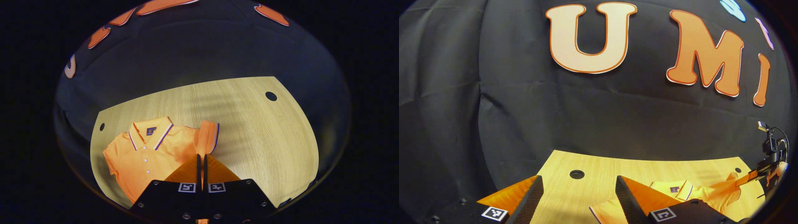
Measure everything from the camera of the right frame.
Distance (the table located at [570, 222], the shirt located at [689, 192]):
41.1cm.
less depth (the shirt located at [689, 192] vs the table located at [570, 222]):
The table.
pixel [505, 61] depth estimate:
45.3cm.
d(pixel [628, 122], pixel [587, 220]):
40.6cm.
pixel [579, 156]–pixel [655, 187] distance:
36.0cm.
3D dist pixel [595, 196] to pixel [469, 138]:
54.1cm.
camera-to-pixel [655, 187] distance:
42.6cm.
